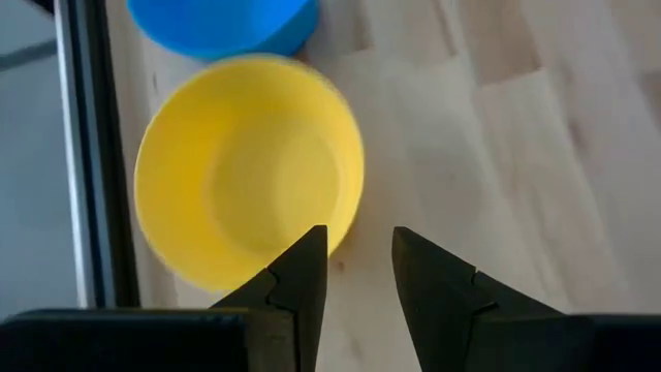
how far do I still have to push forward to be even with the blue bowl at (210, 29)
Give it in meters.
0.152 meters
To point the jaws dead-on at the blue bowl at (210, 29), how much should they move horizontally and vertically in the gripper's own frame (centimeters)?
left 9.4 centimeters; up 8.1 centimeters
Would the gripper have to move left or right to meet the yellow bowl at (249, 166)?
left
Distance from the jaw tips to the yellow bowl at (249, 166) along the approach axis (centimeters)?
10.4 centimeters
